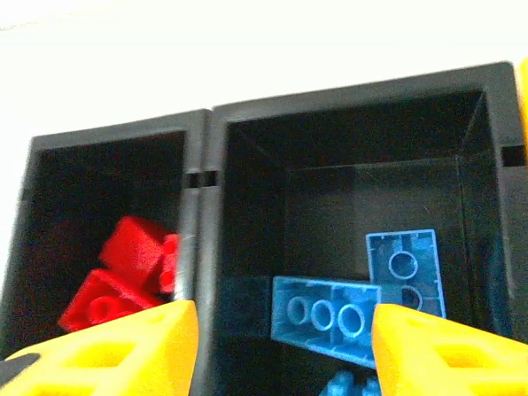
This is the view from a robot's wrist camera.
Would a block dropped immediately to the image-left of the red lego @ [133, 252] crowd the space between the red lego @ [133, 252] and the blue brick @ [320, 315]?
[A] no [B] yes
A
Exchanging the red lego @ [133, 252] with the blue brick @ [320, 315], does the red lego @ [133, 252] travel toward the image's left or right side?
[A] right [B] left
A
